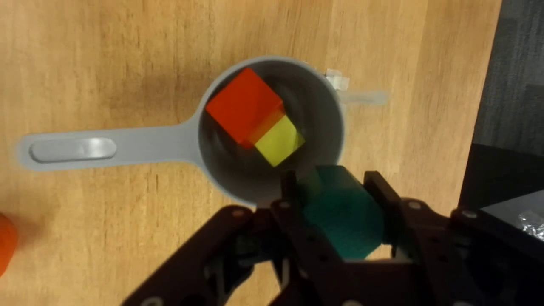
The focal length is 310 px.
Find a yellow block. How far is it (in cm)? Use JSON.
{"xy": [279, 143], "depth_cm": 20.1}
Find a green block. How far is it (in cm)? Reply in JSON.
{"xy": [346, 223], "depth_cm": 13.5}
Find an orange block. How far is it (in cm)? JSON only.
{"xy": [243, 104], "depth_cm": 16.3}
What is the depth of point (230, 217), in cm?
11.5
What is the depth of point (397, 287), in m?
0.09
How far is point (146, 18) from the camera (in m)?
0.20
